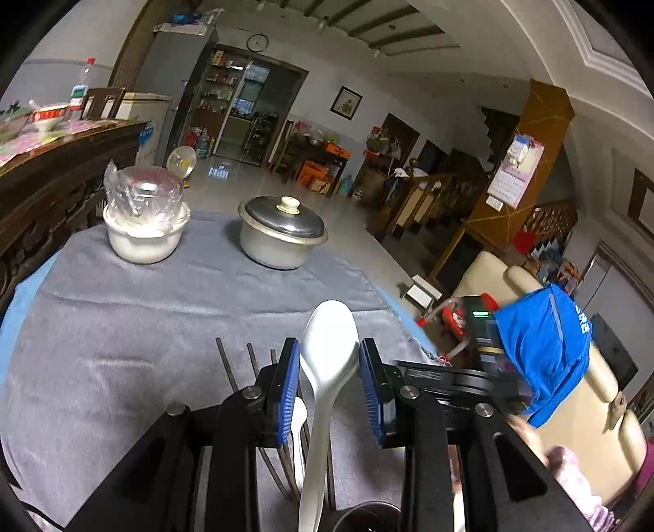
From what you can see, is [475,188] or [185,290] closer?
[185,290]

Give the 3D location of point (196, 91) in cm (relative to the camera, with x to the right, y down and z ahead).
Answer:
(-163.5, -239.0, 216.2)

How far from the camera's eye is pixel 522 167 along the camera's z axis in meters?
1.51

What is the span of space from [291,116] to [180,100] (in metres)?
2.44

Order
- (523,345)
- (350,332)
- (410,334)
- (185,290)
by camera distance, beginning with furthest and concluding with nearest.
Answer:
(523,345) > (410,334) > (185,290) > (350,332)

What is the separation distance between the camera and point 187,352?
29.5 centimetres

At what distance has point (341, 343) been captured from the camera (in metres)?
0.12

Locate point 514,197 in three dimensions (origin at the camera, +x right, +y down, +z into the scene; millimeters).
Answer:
(1609, -713, 1625)

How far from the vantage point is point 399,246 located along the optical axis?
120.37 inches

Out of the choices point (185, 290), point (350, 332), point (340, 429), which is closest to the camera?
point (350, 332)

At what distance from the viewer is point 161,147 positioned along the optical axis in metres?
1.96

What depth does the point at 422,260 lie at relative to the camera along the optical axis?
278.4cm

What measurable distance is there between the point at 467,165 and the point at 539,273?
3.23m

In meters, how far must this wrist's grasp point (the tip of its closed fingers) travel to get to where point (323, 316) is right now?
0.02

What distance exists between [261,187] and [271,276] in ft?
9.68

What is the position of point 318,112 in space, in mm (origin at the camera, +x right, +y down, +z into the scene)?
(-152, -3060, 3822)

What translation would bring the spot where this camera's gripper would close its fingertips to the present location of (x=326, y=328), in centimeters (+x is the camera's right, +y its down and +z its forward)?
(0.0, -1.1, -0.4)

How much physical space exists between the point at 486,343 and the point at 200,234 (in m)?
0.59

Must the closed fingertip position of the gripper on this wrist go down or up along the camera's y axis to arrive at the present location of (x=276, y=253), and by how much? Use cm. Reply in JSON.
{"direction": "up", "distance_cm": 9.4}

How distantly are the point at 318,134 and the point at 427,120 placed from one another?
8.314ft

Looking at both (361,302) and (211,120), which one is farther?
(211,120)

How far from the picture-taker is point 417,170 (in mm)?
2984

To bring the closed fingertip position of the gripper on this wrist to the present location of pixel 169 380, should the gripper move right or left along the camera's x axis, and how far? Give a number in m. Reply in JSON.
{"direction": "left", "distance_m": 0.195}

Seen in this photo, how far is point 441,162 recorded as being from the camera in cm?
512.1

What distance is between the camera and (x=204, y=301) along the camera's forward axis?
38.3cm

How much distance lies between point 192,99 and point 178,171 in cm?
118.9

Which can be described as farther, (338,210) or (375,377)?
(338,210)
